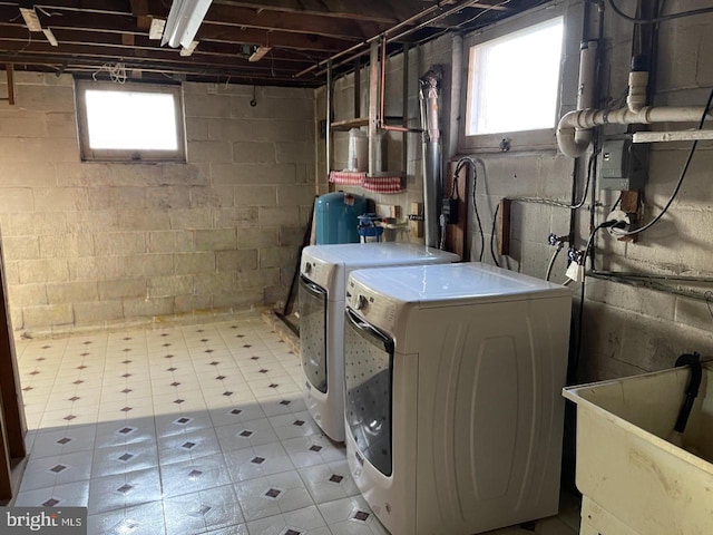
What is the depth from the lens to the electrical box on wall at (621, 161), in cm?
199.2
